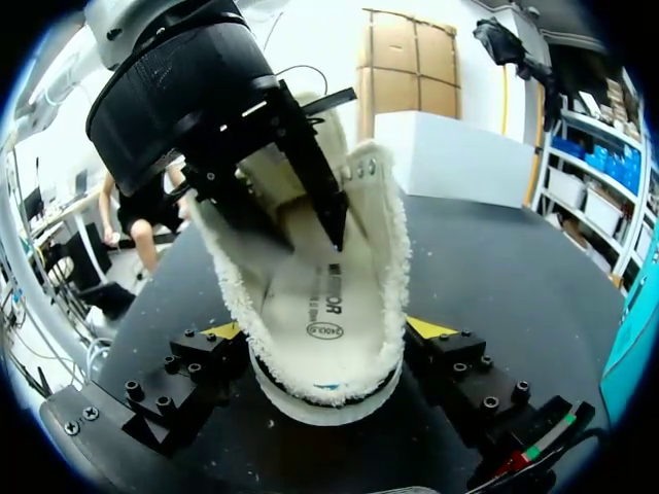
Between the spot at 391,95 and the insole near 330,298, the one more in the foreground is the insole near 330,298.
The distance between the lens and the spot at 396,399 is 0.088 m.
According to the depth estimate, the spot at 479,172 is 0.311 m from the camera.
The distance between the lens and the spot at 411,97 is 1.151 m.
